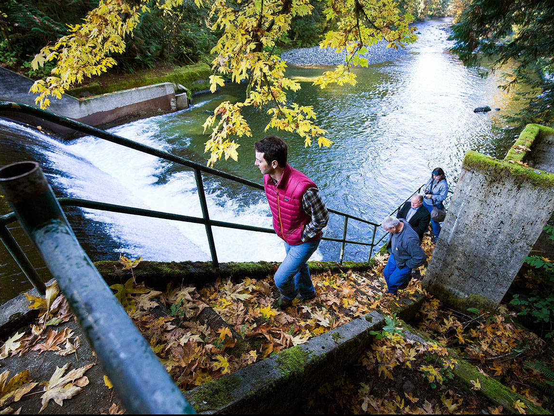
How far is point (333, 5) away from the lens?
4.09 meters

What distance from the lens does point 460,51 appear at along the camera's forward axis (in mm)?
6664

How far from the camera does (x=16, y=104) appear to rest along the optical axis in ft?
4.27

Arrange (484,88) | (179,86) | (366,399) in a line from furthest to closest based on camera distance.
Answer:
(484,88) → (179,86) → (366,399)

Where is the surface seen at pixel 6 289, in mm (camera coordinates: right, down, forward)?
(-3463, 1038, 3457)

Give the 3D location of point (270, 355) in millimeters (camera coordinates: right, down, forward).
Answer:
(-45, 1078, 1959)

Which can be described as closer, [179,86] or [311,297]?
[311,297]

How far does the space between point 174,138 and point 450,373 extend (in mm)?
13370

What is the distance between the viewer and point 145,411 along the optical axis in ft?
1.50

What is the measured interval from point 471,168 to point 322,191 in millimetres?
6099

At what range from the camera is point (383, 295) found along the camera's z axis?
450 centimetres

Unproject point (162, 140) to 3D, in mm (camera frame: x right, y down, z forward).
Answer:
(-5499, -3249, 12880)

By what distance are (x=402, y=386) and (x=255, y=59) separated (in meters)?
3.70

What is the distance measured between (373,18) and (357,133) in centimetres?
1040

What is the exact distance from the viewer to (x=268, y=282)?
3.46m

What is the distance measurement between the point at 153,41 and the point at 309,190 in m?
22.2

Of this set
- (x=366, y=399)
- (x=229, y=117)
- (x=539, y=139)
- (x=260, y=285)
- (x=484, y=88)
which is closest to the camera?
(x=366, y=399)

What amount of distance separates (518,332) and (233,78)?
6093mm

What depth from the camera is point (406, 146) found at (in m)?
13.2

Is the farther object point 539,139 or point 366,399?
point 539,139

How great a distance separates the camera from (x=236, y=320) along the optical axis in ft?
8.12

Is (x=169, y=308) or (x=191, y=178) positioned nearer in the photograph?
(x=169, y=308)

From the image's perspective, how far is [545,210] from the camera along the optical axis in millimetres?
3613
